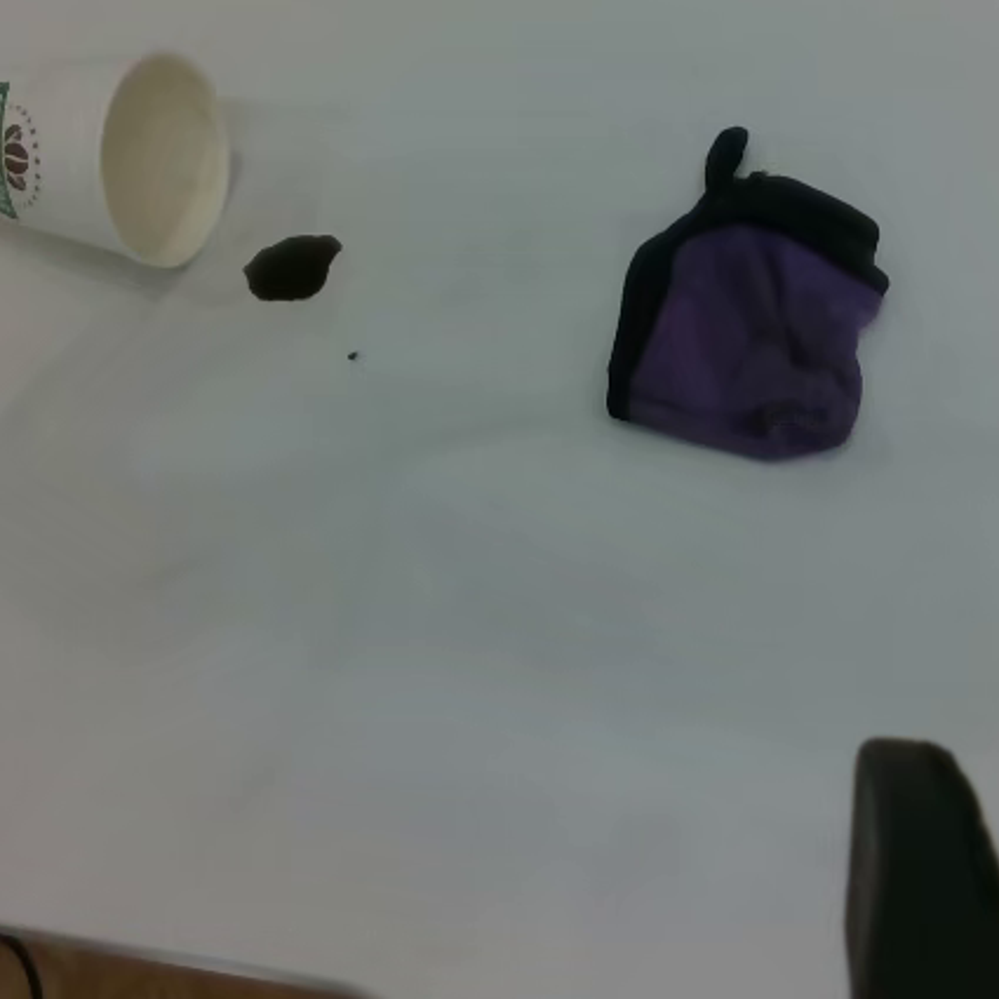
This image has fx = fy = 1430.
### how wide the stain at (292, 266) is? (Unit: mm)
approx. 37 millimetres

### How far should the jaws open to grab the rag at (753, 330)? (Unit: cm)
approx. 10.2 centimetres

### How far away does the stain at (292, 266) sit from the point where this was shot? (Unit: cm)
approx. 61.7 centimetres

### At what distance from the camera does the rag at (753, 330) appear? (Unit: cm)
approx. 56.3 centimetres

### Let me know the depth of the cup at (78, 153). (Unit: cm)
approx. 56.2 centimetres

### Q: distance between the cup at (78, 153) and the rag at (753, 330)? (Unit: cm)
approx. 27.2 centimetres

